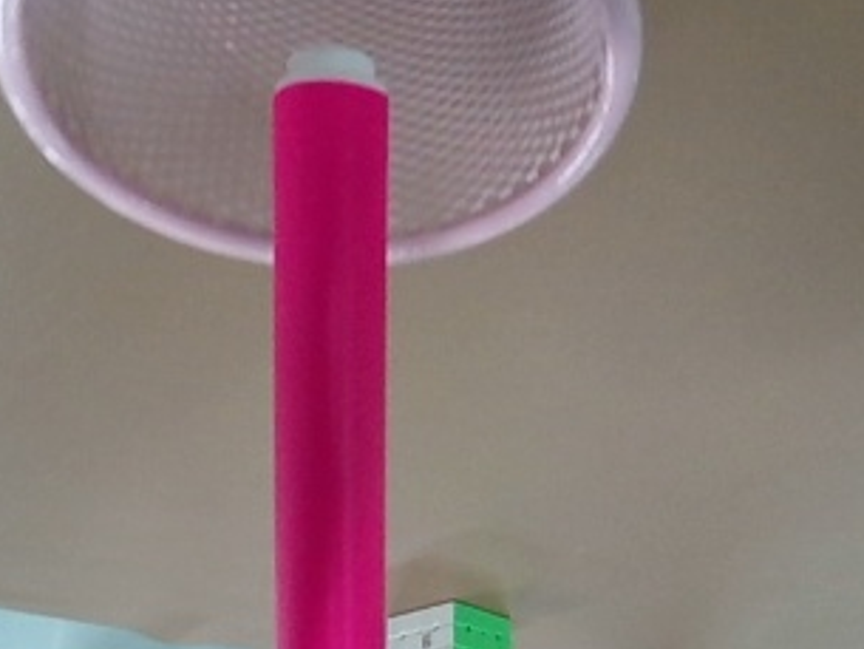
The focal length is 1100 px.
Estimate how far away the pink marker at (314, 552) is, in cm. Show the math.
Actual size ≈ 1.4 cm
Edges: (276, 552), (383, 552)
Size in the image = 383 − 276 = 107 px
Distance = focal length × actual size ÷ size in the image = 1100 × 1.4 ÷ 107 = 14.4 cm
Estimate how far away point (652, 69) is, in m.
0.28
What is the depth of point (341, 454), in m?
0.14
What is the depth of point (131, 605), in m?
0.72
